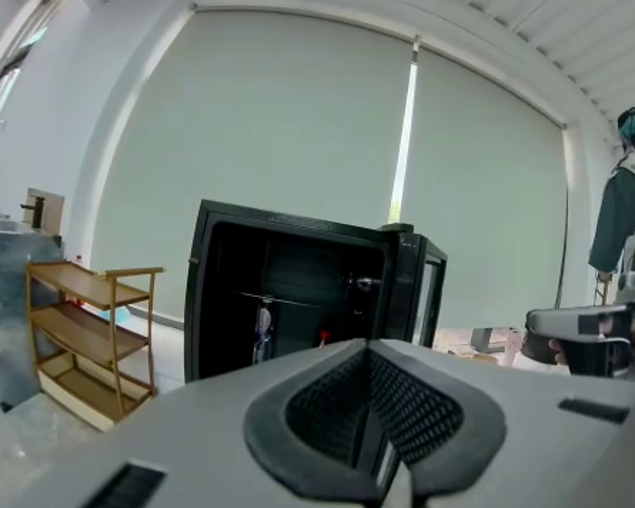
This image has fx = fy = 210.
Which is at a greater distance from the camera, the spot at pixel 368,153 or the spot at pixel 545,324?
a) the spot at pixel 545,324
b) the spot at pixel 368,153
b
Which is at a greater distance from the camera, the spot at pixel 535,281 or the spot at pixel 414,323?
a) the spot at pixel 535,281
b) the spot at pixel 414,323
a
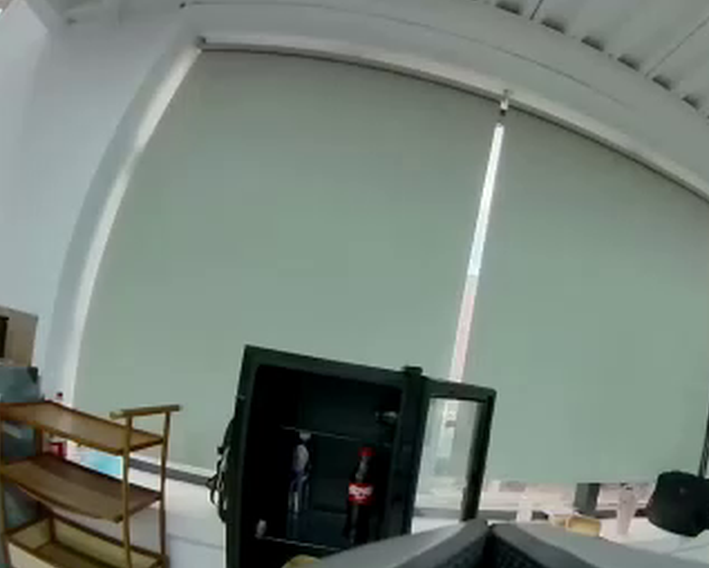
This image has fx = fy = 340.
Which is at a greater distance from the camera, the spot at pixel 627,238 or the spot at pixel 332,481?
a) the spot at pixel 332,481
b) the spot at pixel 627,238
b
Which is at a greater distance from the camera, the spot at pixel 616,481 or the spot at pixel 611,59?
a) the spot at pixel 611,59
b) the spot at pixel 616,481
a
